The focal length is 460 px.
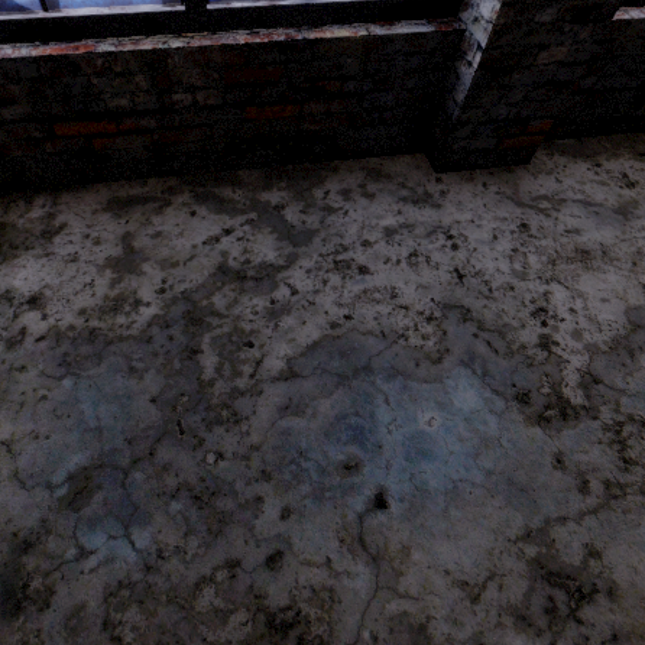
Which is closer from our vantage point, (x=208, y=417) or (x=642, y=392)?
(x=208, y=417)

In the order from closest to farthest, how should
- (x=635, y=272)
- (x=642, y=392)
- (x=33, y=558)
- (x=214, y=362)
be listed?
(x=33, y=558)
(x=214, y=362)
(x=642, y=392)
(x=635, y=272)

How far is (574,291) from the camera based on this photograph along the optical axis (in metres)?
2.46

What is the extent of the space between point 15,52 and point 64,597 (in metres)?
2.23

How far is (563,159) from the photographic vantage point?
3073mm

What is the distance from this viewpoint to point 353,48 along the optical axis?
2.32 meters

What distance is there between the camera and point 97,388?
1.84 meters

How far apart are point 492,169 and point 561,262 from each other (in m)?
0.75

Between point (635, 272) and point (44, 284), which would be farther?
point (635, 272)

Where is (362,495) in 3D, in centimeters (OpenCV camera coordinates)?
(14, 65, 175)

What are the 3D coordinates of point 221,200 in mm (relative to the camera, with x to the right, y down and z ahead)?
(-571, -681, 2557)

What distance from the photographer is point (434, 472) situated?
1.84m

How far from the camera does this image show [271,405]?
1904mm

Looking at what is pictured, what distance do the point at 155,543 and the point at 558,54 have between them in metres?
2.84

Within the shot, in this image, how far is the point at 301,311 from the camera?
7.19 feet

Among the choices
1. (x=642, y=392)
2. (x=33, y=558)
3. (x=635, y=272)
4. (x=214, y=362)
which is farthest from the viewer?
(x=635, y=272)

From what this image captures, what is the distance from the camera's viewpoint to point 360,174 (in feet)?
9.20

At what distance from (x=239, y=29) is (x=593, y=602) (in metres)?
2.74

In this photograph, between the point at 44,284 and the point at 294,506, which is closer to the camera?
the point at 294,506

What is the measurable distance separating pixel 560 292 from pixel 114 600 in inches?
92.7

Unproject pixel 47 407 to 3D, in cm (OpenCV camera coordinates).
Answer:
(-113, 35, 177)

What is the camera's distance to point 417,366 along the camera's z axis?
210 cm

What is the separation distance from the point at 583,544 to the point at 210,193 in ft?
7.67
